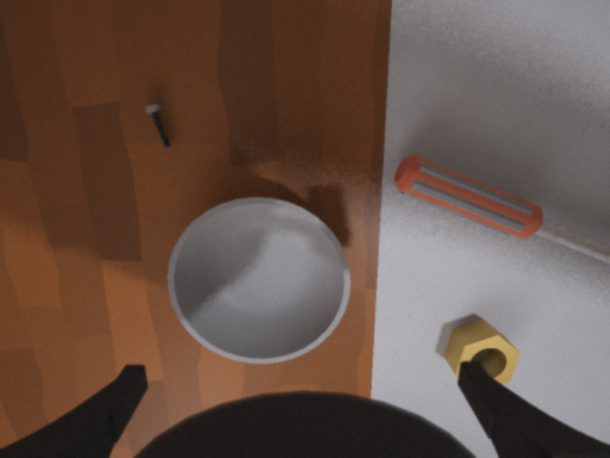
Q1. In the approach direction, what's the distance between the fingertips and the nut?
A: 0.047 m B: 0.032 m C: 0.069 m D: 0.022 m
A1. C: 0.069 m

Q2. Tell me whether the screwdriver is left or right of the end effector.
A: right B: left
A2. A: right

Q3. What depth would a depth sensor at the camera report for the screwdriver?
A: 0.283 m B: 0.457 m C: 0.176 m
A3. C: 0.176 m

